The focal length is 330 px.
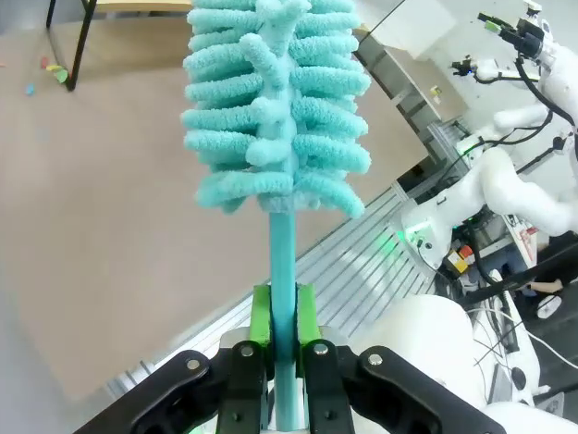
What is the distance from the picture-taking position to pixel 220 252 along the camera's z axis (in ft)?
1.475

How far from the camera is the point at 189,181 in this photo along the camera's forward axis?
467 millimetres

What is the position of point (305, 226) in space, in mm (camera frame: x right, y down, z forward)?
(28, 15, 562)

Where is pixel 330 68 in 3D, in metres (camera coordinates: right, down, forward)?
(0.013, -0.049, 0.102)

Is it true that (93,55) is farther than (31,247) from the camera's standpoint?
Yes

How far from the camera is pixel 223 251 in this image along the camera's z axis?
45.3 cm

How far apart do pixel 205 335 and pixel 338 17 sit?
0.381m

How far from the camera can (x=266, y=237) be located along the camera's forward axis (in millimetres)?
503

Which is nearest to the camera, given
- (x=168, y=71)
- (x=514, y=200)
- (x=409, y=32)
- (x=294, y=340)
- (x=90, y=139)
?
(x=294, y=340)

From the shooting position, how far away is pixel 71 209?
0.354 m

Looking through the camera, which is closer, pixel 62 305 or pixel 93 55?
pixel 62 305

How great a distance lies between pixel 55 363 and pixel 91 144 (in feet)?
0.943

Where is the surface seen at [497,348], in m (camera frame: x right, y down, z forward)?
(0.642, 0.398, 0.833)

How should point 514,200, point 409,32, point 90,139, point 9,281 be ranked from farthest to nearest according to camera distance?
point 409,32 → point 514,200 → point 90,139 → point 9,281

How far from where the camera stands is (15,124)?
34.2 cm

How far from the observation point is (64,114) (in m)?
0.393

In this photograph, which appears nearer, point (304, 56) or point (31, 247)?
point (304, 56)

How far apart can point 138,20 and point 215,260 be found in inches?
19.81

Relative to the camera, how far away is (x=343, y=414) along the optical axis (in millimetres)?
75

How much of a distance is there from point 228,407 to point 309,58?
10.7 centimetres

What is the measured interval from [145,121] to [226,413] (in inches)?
19.01

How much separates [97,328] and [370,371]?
0.340 meters

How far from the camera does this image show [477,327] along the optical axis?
32.27 inches
